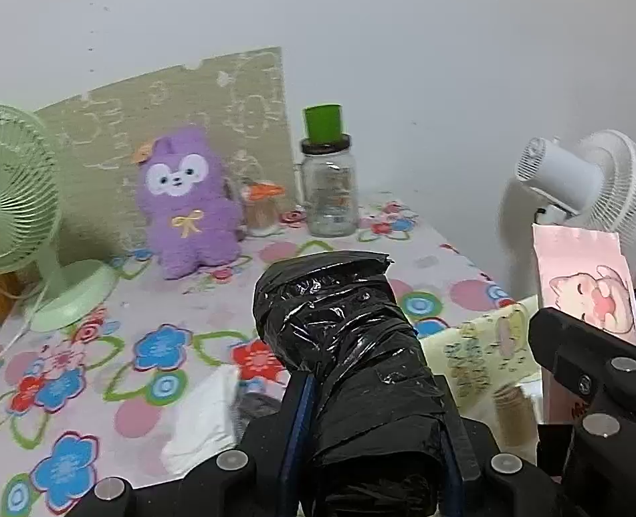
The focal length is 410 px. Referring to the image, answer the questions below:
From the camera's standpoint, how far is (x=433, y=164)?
0.750m

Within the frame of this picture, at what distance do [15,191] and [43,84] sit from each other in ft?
0.824

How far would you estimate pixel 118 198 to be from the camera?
2.057 ft

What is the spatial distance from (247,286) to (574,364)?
0.458 m

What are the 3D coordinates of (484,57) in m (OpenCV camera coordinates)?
(0.305, -0.387, 0.670)

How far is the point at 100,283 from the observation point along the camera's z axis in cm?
55.4

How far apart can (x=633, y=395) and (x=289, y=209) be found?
2.193ft

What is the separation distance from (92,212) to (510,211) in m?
0.845

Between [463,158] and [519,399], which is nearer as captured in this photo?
[519,399]

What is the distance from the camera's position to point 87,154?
58.0 centimetres

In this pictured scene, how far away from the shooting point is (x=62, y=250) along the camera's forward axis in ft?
2.071

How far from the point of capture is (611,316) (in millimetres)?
114

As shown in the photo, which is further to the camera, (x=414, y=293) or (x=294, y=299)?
(x=414, y=293)

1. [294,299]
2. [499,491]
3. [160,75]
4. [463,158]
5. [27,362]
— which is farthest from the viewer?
[463,158]

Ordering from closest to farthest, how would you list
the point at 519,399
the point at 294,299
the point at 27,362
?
the point at 294,299 → the point at 519,399 → the point at 27,362

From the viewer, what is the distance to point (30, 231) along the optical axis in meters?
0.410

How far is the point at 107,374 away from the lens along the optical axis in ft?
1.318

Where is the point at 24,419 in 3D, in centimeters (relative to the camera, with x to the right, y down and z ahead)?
(-33.3, 17.0, 34.5)

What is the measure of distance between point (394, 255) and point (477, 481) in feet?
1.569

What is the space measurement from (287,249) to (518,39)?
2.008 feet

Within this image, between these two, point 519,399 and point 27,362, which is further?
point 27,362

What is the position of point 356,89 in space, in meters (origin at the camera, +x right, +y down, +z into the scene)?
(0.059, -0.284, 0.651)

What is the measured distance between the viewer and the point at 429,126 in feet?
2.338
